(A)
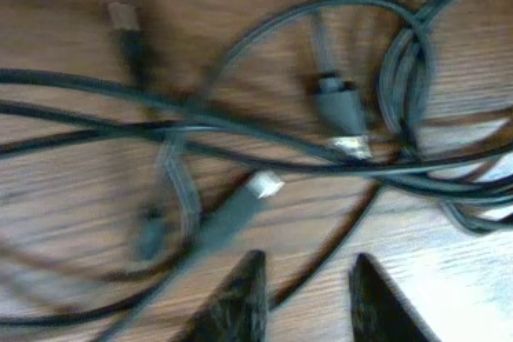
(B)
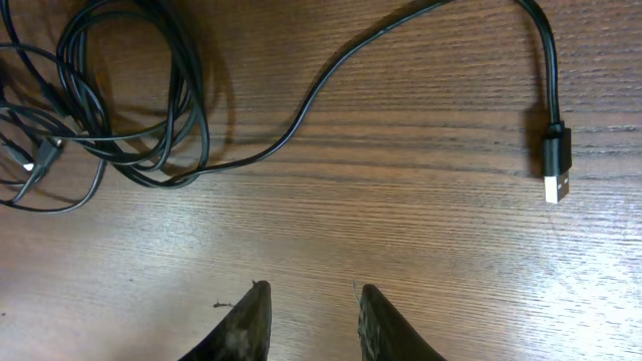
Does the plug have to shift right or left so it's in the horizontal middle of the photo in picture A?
Left
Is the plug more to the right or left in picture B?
Right
